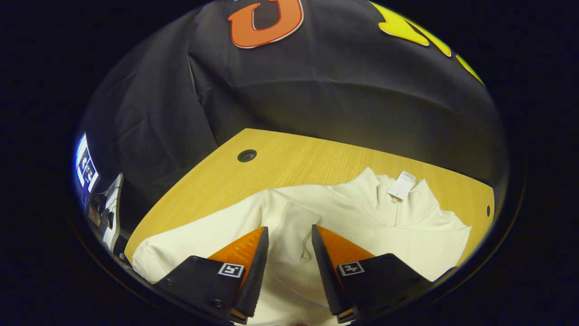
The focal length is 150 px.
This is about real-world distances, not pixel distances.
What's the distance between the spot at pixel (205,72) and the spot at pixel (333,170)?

613 millimetres

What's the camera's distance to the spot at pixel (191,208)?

253 millimetres

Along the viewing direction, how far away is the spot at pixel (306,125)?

420 millimetres

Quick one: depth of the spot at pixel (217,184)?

309 millimetres

